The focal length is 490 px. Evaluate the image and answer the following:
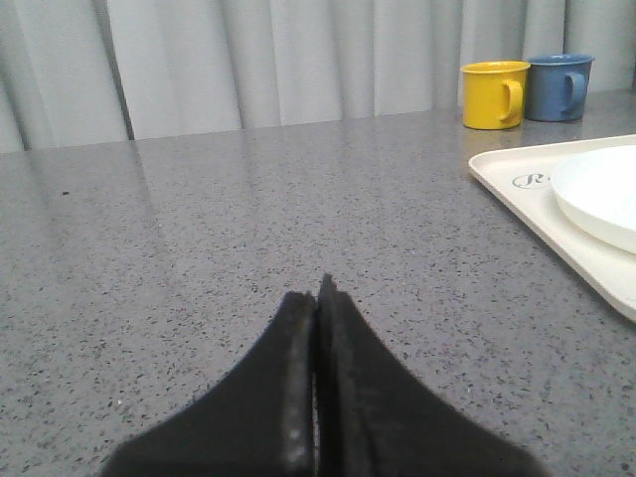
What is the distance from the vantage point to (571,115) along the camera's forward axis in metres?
0.57

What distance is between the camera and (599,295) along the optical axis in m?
0.26

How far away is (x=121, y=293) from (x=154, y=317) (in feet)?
0.14

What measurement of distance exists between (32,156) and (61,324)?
0.47 meters

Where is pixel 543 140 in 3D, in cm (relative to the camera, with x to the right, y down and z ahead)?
(23.7, -8.0, 51.9)

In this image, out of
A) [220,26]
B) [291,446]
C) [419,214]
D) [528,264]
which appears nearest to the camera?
[291,446]

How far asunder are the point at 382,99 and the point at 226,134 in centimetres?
22.6

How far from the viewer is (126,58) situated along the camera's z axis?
2.140ft

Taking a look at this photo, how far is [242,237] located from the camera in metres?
0.37

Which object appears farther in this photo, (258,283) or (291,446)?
(258,283)

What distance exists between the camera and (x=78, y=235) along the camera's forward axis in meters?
0.40

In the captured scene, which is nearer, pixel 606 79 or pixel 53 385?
pixel 53 385

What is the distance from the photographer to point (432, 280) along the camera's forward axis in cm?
28.9

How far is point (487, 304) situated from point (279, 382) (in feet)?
0.69

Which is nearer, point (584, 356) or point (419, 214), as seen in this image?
point (584, 356)

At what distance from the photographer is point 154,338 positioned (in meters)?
0.26

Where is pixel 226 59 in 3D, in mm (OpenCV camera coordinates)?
(-127, -215, 668)

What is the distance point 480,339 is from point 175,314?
0.17m

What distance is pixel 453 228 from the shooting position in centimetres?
34.9

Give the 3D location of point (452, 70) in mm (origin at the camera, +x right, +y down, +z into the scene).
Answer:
(191, -209, 699)

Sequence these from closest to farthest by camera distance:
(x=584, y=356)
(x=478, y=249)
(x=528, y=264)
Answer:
(x=584, y=356), (x=528, y=264), (x=478, y=249)

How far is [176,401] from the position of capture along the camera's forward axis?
8.57 inches

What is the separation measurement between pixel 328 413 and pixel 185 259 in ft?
0.89
